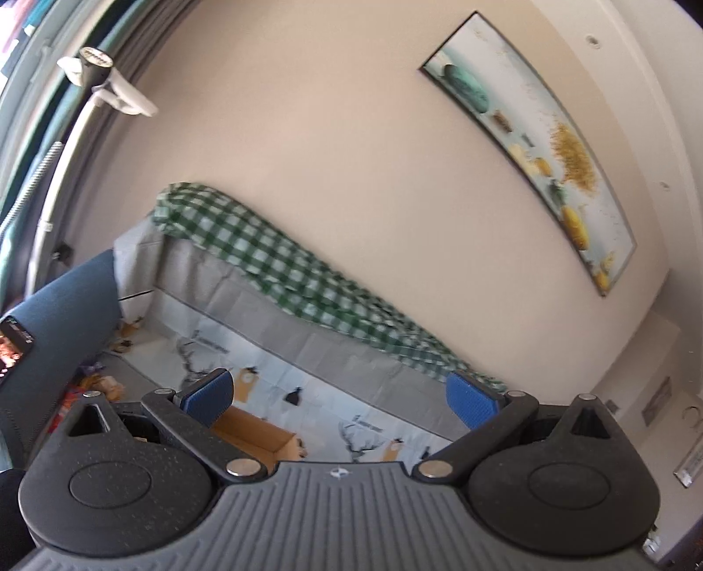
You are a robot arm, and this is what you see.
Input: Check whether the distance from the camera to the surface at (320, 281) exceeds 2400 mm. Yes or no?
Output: No.
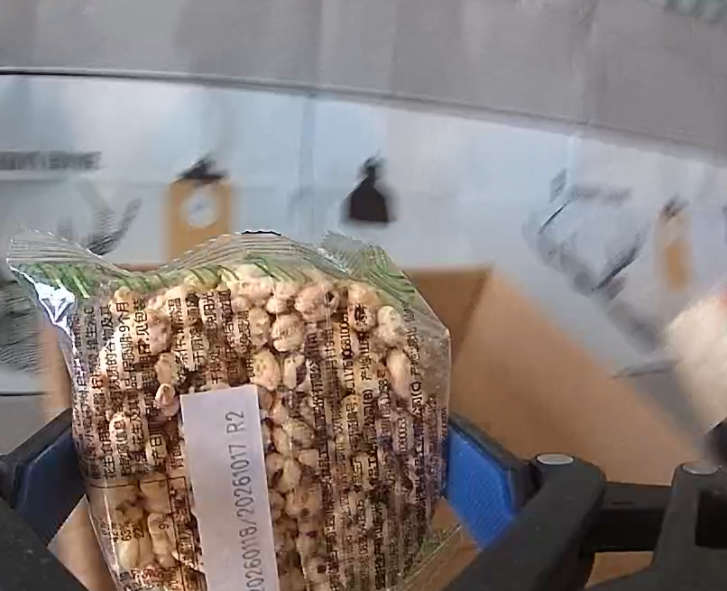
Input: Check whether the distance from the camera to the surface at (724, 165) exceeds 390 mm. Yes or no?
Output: Yes.
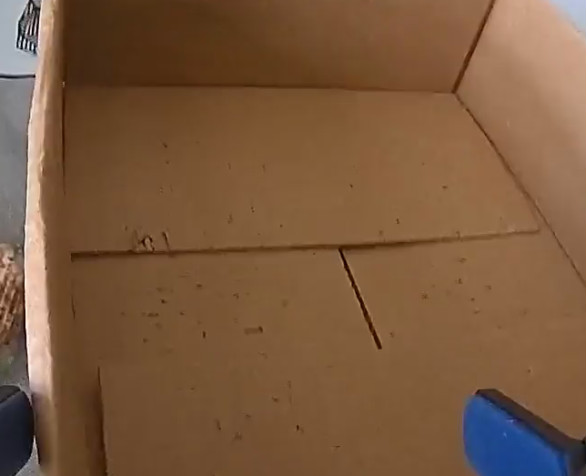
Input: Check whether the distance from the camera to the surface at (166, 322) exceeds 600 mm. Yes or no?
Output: No.
